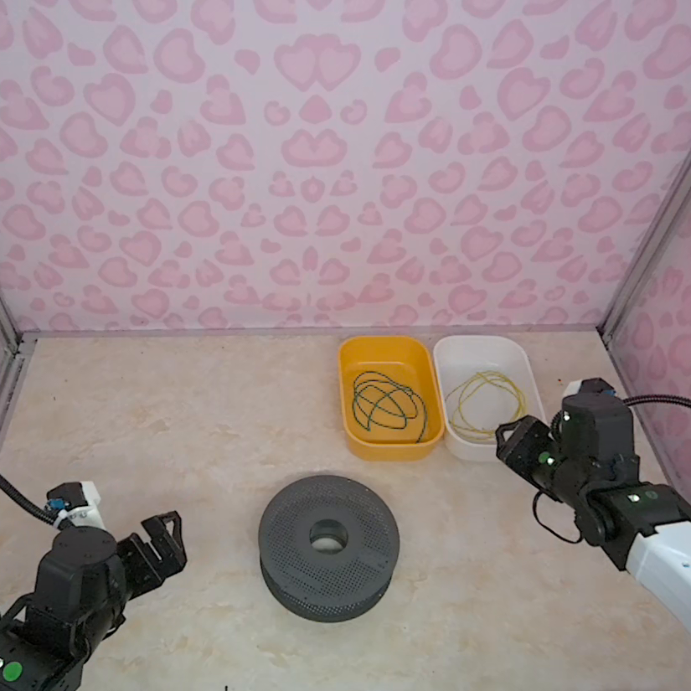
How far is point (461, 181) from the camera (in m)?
1.028
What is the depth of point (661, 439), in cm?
112.4
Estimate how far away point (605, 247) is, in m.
1.126
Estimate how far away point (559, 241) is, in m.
1.116
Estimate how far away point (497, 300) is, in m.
1.219
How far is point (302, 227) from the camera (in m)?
1.092
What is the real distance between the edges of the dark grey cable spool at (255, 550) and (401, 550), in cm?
20.3
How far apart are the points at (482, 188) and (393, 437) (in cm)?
43.9
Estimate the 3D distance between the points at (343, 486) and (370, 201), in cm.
47.9
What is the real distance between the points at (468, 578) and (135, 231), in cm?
78.2
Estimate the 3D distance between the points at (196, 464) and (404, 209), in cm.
55.5
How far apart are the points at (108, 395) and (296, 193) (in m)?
0.488
